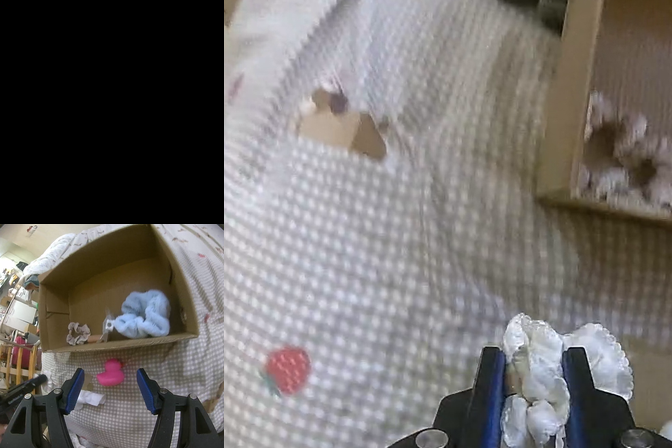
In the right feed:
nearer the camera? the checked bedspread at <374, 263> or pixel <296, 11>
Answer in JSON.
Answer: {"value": "checked bedspread at <374, 263>"}
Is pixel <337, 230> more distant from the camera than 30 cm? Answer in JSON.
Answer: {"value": false}
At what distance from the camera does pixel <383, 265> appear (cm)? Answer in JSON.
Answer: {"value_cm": 20.6}
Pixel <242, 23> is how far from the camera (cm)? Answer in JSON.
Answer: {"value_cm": 30.4}
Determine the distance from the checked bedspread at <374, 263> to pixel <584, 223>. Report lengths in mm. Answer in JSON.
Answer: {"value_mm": 107}
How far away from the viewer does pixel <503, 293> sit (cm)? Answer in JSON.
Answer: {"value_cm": 19.2}
